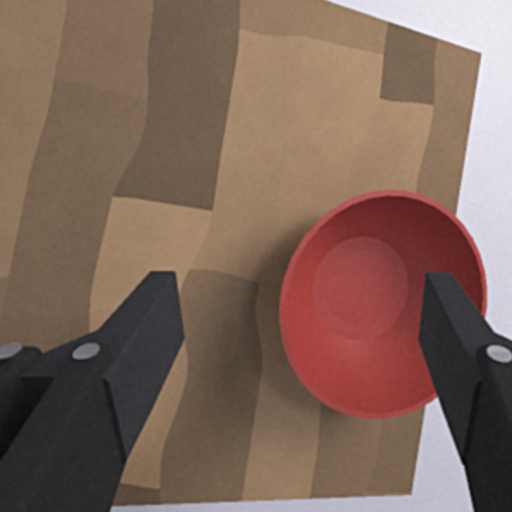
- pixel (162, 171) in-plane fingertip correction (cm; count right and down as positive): -8, -1
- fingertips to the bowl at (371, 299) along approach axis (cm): 12
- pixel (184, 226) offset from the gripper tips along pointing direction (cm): 11
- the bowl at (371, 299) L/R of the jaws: right
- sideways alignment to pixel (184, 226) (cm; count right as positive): -7
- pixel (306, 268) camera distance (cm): 23
